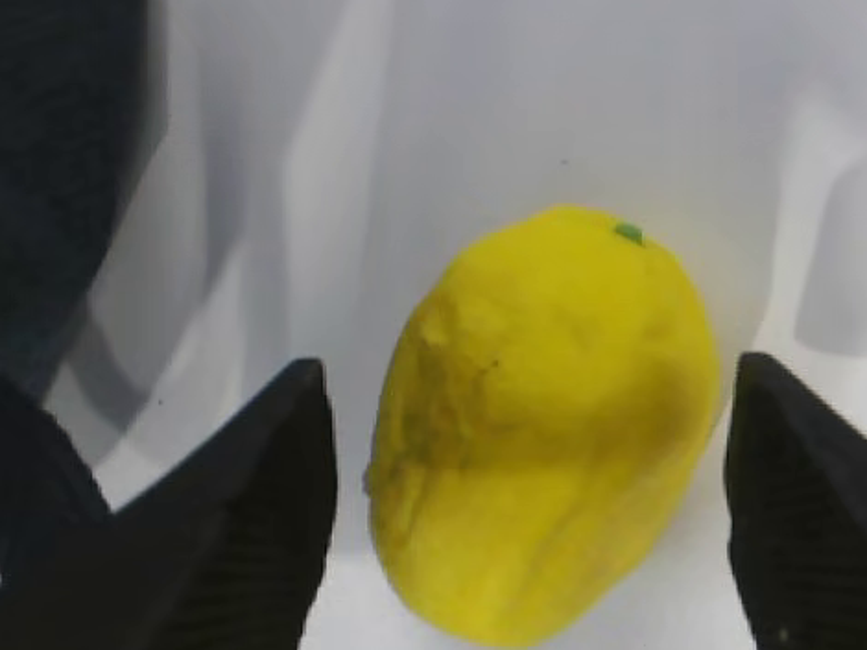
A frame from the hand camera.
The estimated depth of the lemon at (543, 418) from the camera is 4.9in.
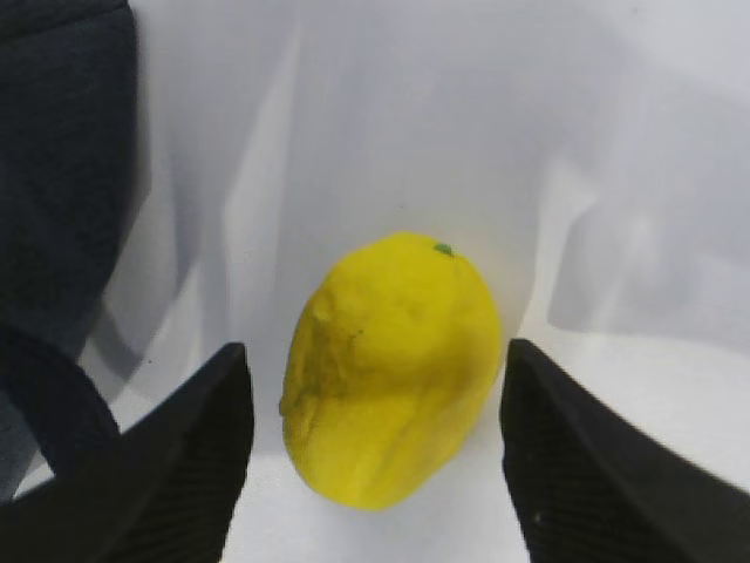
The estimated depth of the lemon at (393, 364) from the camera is 4.9in.
